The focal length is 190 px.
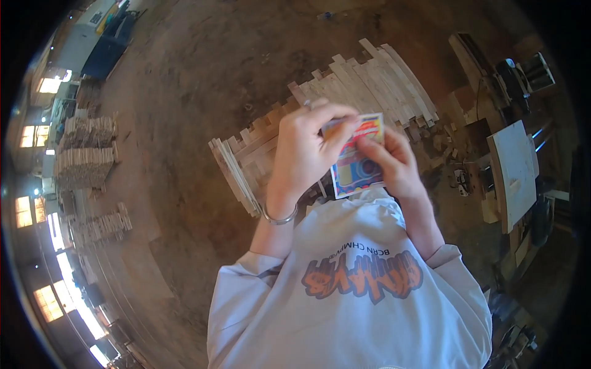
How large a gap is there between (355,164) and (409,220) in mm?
157

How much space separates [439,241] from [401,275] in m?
0.149

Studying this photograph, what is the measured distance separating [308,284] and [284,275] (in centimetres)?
5.8

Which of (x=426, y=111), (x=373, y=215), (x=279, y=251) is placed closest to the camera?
(x=279, y=251)

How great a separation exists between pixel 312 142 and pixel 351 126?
54 millimetres

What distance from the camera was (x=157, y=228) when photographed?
1725 mm

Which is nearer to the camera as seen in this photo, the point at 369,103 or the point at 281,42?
the point at 369,103

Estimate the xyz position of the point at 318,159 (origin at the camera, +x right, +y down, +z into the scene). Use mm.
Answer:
(25, -37, 203)

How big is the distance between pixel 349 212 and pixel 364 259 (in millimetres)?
166

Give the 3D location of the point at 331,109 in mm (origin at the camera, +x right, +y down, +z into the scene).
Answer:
(41, -94, 196)

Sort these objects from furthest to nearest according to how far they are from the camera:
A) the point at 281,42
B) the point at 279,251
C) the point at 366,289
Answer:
the point at 281,42
the point at 279,251
the point at 366,289

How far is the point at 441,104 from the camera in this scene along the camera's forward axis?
1.068m

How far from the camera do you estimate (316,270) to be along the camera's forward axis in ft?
0.928

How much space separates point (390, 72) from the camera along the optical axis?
66.4cm

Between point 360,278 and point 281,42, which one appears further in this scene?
point 281,42

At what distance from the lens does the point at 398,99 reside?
68.4 centimetres

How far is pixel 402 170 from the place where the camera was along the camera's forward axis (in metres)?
0.208

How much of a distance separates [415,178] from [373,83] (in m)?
0.696

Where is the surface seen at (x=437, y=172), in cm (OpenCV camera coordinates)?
(108.2, -16.1, 114.5)

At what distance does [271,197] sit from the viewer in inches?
9.76

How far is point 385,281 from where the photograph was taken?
0.734 ft

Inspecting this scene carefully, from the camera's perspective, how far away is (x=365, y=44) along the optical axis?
0.657 m
